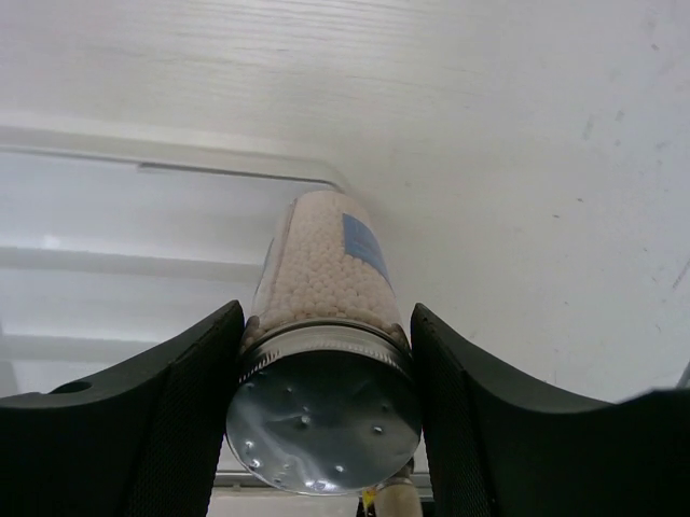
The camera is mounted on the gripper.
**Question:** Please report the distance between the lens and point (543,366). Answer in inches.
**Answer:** Approx. 16.1 inches

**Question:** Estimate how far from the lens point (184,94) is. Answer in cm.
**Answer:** Approx. 28.2 centimeters

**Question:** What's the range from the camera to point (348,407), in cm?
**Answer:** Approx. 11.4 centimeters

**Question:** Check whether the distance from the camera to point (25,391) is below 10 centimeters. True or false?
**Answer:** False

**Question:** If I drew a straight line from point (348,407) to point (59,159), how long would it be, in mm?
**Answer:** Approx. 283 millimeters

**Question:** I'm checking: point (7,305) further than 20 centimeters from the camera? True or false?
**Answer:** True

